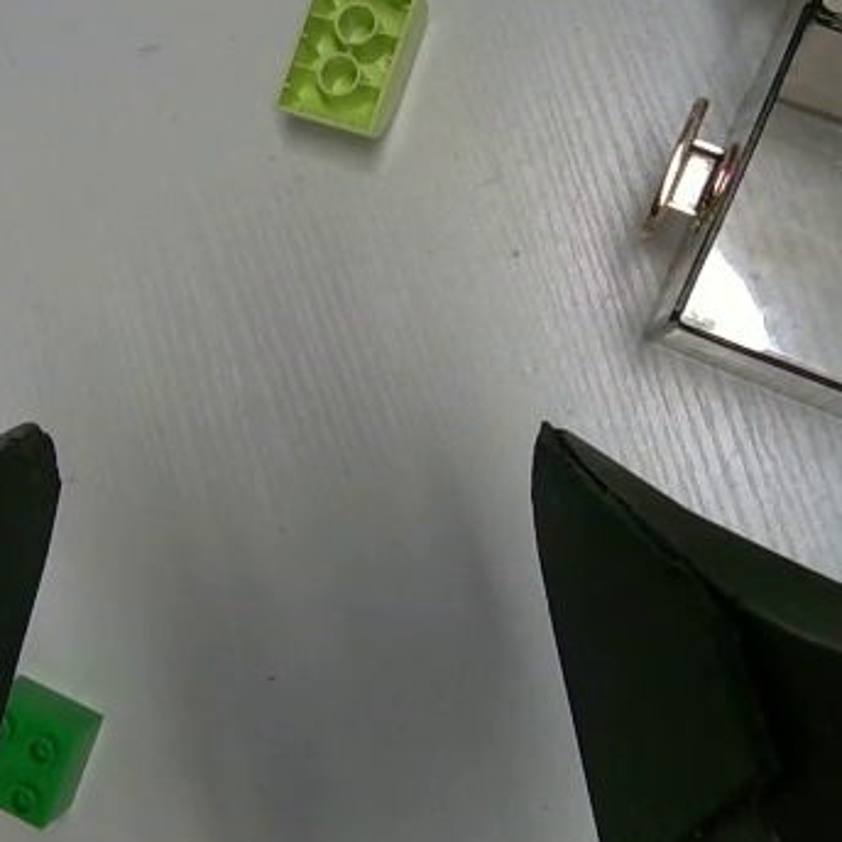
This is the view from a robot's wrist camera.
Quick check: is the lime-green brick near (363, 28) within 30 centimetres of the fingertips on the gripper, as the crow flies?
[A] No
[B] Yes
=> [B] Yes
To withdraw sideways from the small green brick near (47, 730), should the gripper move to the left or to the right?
[A] right
[B] left
=> [A] right
Up or down in the image: which way must the lime-green brick near (363, 28) move to reach the small green brick near (47, 730)?
[A] up
[B] down
=> [B] down
